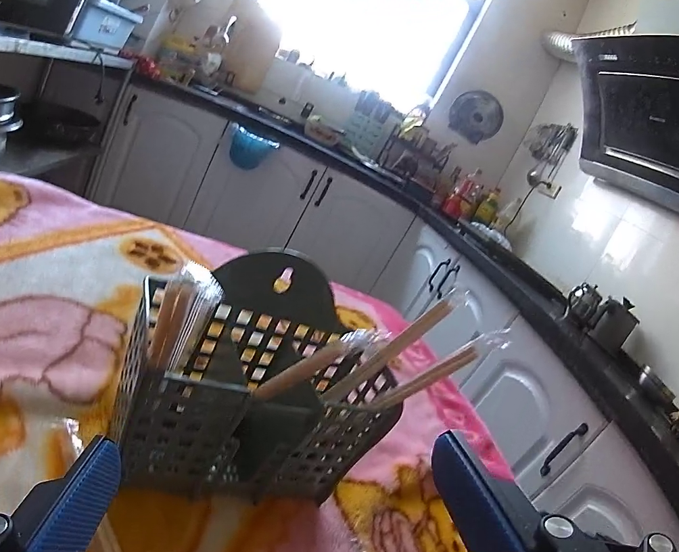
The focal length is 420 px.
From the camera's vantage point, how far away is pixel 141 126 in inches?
54.61

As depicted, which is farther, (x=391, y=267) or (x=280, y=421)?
(x=391, y=267)

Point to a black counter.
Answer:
(504, 259)

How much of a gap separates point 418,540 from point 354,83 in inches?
82.01

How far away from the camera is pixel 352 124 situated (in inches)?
79.40

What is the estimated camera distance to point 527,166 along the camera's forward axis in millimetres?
2007

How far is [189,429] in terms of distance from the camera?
0.692ft

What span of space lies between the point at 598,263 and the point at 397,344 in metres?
1.46

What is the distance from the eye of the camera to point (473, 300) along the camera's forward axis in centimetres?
113.4

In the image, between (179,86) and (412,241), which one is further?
(412,241)

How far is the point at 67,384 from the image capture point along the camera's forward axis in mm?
255

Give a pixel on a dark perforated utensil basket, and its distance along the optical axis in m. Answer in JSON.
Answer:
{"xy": [250, 415], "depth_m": 0.226}

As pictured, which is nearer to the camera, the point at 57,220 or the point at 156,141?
the point at 57,220

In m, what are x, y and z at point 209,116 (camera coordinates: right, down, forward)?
(-0.455, -0.602, 1.416)

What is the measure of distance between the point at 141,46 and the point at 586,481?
2052 millimetres

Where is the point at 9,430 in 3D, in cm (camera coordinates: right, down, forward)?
(-21.4, 9.6, 19.6)

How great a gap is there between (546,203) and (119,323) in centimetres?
191.2

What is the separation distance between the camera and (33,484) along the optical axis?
0.580 feet

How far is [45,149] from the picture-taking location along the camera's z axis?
1.04m
